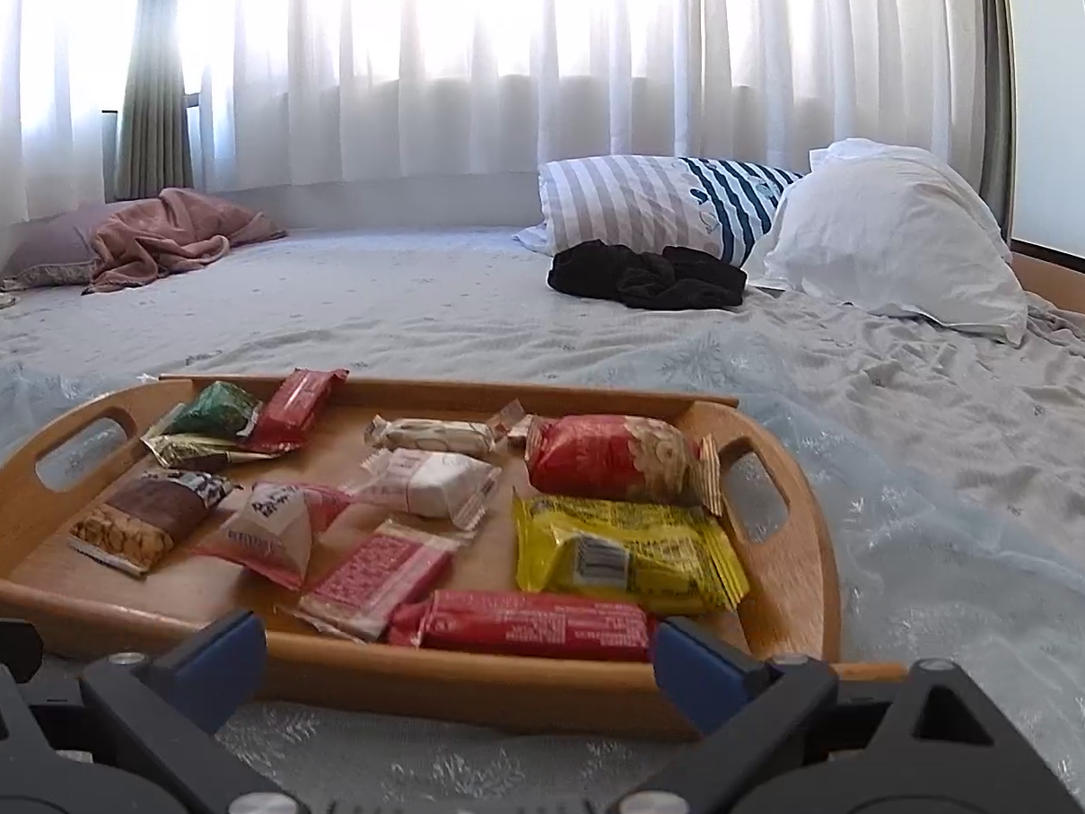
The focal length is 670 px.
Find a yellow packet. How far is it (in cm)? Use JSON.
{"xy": [671, 559], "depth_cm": 22.0}
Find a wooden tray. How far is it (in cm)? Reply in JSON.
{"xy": [8, 559], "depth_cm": 23.7}
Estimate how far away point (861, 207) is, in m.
0.836
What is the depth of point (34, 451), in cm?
27.8
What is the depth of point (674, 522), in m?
0.249
